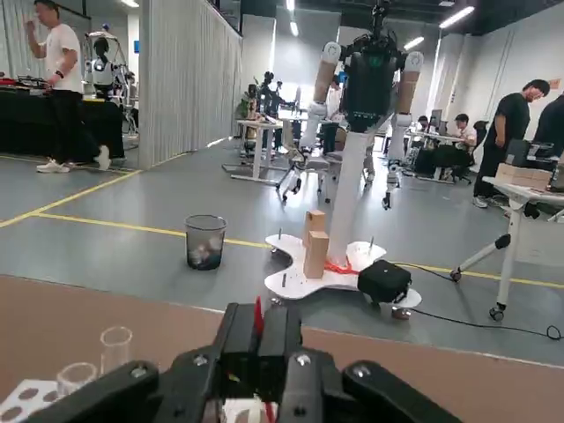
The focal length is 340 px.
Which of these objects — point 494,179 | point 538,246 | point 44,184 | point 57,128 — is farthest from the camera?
point 57,128

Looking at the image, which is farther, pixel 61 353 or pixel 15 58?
pixel 15 58

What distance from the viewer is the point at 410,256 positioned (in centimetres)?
269.6

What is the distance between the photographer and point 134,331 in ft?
1.30

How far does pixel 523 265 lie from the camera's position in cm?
280.0

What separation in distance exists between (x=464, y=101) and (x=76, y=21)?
25.377 ft

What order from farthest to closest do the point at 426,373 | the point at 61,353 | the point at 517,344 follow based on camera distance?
the point at 517,344 > the point at 426,373 > the point at 61,353

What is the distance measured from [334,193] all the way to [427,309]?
260.9cm

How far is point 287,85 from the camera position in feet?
22.79

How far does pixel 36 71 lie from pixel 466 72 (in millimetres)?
8304

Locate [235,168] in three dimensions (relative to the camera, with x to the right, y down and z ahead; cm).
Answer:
(-73.5, -69.5, 511.8)

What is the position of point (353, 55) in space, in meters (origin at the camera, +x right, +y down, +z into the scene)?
(0.342, -0.795, 1.683)

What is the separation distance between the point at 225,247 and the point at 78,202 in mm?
1501

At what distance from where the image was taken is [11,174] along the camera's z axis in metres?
3.47

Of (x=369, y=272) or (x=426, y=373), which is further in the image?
(x=369, y=272)

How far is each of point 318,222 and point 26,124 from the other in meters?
4.04

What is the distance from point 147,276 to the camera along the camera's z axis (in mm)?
1947

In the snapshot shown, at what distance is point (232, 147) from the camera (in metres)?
7.12

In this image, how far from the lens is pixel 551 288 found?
2420 mm

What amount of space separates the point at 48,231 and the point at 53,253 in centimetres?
38.4

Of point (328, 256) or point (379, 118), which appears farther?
point (328, 256)

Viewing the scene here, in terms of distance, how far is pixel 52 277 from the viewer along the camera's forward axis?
1809mm

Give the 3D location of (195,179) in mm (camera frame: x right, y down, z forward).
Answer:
(-1105, -442, 4207)
